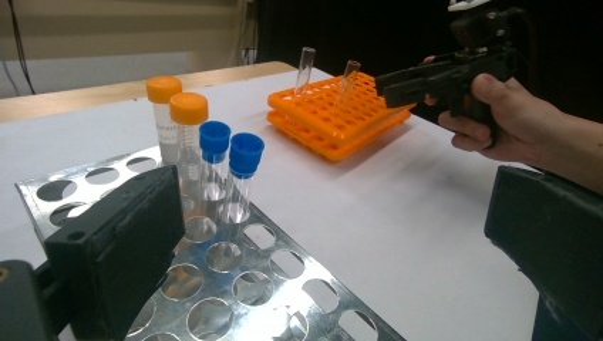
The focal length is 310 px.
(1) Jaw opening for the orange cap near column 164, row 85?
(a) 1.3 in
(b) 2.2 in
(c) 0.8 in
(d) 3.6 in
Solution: c
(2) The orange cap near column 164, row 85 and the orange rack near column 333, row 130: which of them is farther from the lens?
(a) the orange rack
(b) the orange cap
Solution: a
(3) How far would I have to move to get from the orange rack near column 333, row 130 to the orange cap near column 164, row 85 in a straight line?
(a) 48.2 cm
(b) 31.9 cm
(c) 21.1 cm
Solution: c
